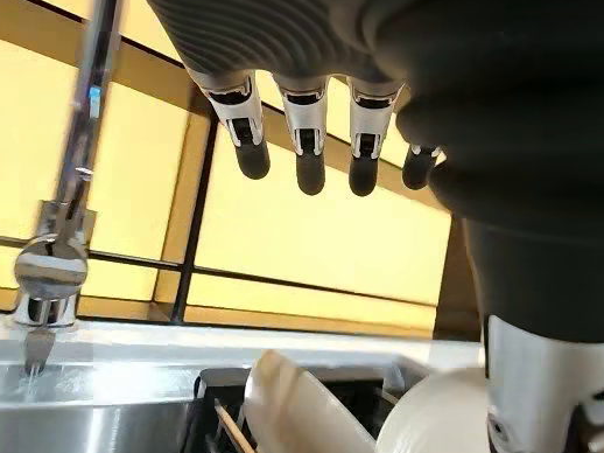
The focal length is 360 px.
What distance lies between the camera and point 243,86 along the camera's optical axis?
0.126 m

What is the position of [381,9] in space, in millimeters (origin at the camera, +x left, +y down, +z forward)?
(-12, -33, 58)

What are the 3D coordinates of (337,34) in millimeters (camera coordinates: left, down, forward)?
(-7, -38, 76)

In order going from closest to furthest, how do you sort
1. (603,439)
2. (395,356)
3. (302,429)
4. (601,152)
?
1. (601,152)
2. (603,439)
3. (302,429)
4. (395,356)

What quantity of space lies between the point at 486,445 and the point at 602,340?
0.298 meters

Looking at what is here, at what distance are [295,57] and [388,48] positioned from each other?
3.1 centimetres

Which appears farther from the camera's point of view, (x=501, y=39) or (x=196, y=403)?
(x=196, y=403)

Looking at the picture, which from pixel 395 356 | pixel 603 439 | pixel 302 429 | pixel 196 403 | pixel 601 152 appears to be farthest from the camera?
pixel 395 356

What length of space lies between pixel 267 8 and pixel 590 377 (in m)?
0.094

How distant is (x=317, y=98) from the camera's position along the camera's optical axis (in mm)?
154

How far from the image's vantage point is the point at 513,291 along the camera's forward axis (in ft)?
0.217

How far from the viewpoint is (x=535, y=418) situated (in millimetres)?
73

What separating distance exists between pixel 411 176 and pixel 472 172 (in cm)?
14.9

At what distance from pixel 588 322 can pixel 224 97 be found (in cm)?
12.3

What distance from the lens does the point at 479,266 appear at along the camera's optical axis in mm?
72

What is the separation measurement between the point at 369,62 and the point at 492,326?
2.52 inches

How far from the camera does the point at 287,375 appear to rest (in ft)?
0.738

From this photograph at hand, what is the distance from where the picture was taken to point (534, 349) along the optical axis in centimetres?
6.8

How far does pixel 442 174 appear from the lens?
6.8 cm

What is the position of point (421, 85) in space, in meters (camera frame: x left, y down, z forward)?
(-0.020, -0.023, 0.062)

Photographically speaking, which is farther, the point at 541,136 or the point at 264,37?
the point at 264,37

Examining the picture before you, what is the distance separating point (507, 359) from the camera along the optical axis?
0.073 m

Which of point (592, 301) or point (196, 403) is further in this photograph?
point (196, 403)
